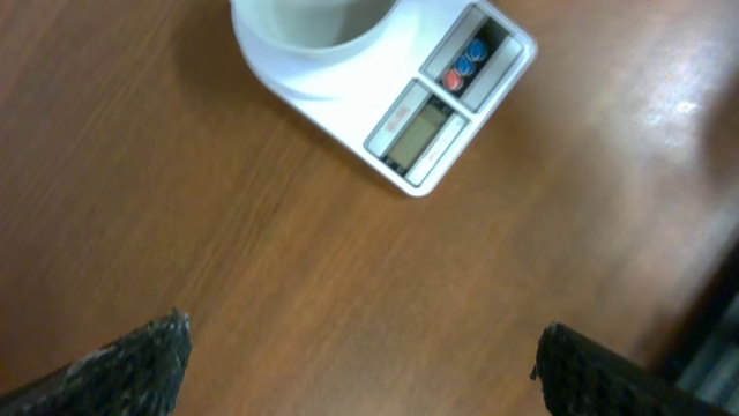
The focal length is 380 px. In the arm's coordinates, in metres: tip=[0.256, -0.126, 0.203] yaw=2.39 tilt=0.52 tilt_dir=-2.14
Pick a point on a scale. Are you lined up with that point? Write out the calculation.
Scale: at (404, 99)
Where the gripper would land: (396, 265)
Offset right in the picture ≈ 0.006 m
Offset up in the picture ≈ 0.129 m
Picture right, in the arm's axes = (cos(yaw), sin(yaw)) = (cos(2.39), sin(2.39)) = (-0.731, 0.683)
Picture up, in the arm's axes = (-sin(yaw), cos(yaw)) = (-0.683, -0.731)
Move = offset right · picture right + offset up · picture up = 0.006 · (-0.731, 0.683) + 0.129 · (-0.683, -0.731) = (-0.092, -0.090) m
Target = tip + move = (0.256, -0.126) + (-0.092, -0.090) = (0.164, -0.216) m
Length of the move = √((-0.092)² + (-0.090)²) = 0.129 m
Lined up (within 0.02 m)? 0.129 ≥ 0.02, so no
